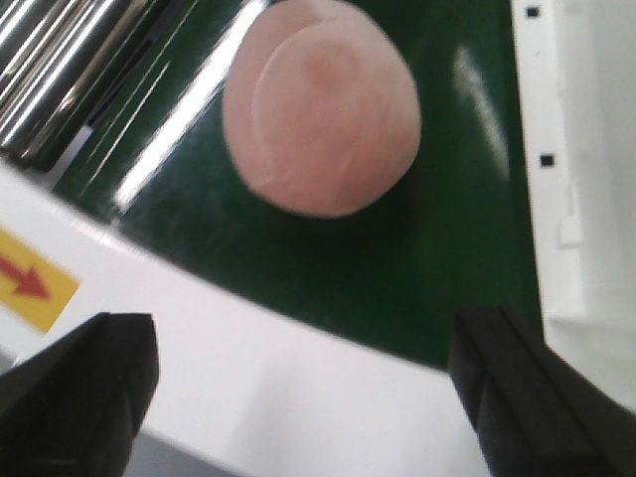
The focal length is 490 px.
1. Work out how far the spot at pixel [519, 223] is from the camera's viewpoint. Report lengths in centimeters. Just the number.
23.9
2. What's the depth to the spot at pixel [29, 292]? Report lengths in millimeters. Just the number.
225
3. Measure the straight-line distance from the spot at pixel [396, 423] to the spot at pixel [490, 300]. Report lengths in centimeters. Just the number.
7.1
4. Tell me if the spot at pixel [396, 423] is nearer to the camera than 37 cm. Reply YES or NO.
YES
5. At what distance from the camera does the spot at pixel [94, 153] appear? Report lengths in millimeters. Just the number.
256
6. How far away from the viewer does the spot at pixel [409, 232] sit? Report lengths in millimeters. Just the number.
240
